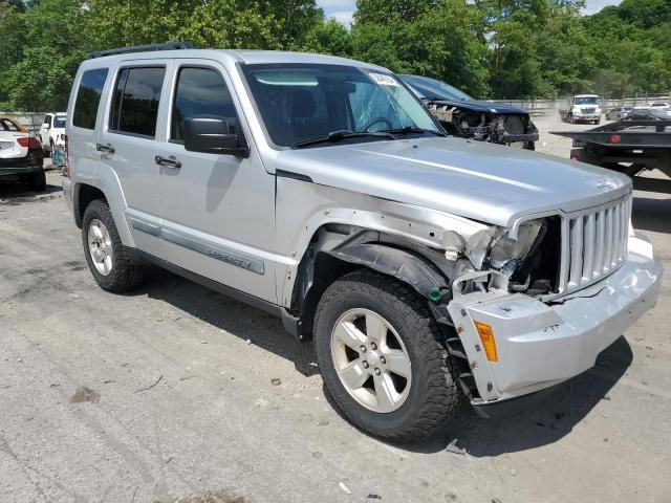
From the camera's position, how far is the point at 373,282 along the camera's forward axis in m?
3.02

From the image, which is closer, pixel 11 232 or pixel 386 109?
pixel 386 109

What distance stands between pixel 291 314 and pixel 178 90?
1.84 metres

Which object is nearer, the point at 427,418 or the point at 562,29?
the point at 427,418

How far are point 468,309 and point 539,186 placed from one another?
0.83m

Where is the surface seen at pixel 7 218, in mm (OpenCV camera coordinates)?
(-5039, -508, 9359)

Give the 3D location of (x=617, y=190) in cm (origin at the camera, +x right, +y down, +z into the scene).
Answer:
(154, -34, 333)

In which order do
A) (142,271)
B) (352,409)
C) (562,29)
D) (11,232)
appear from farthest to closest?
1. (562,29)
2. (11,232)
3. (142,271)
4. (352,409)

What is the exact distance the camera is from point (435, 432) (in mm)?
2949

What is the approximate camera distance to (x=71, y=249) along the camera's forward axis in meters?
7.24

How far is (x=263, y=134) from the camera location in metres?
3.56

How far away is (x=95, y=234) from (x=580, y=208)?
416cm

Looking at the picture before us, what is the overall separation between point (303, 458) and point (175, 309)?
250 cm

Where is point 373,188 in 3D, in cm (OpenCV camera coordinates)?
(19, -31, 300)

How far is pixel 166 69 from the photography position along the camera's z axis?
434 centimetres

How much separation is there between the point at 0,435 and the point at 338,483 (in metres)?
1.86

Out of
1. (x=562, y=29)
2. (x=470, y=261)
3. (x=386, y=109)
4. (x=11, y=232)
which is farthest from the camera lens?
(x=562, y=29)

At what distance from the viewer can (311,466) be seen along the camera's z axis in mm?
2969

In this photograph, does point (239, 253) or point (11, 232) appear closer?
point (239, 253)

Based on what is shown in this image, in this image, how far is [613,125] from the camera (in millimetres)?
8562

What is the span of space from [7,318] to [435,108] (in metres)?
7.53

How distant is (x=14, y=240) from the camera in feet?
25.5

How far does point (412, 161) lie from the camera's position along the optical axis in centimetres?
328
